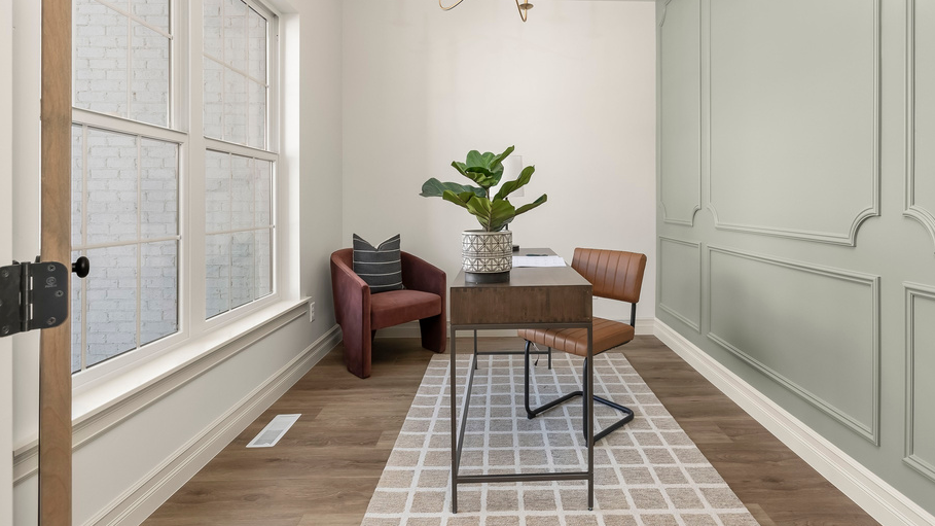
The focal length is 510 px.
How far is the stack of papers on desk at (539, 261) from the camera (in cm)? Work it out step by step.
Edges: (512, 261), (564, 260)
Physical size ≈ 25.7 cm
Size in the image = √((564 − 512)² + (261 − 260)²) = 52 px
Distance = focal length × physical size ÷ size in the image = 510 × 25.7 ÷ 52 = 252.1 cm
